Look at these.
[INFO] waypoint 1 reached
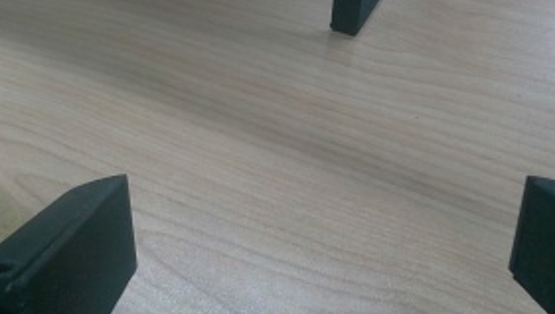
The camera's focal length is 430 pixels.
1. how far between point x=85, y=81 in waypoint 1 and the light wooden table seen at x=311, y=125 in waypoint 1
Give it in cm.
8.5
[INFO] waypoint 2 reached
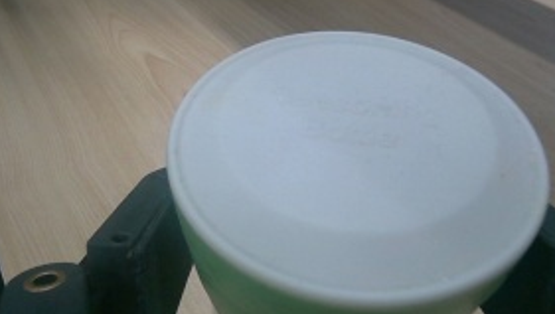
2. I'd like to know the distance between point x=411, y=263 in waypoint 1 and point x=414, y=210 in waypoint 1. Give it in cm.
1.8
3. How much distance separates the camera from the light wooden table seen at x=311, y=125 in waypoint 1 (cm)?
14.8
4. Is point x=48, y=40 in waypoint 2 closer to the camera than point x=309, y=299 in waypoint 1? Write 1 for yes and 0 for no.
0
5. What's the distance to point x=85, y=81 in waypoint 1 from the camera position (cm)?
16.0
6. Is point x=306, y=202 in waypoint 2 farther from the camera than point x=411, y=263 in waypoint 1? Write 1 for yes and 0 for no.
0
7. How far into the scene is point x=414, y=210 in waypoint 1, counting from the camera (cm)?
12.7
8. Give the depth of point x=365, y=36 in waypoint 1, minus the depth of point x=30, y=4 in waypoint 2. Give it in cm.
-16.3
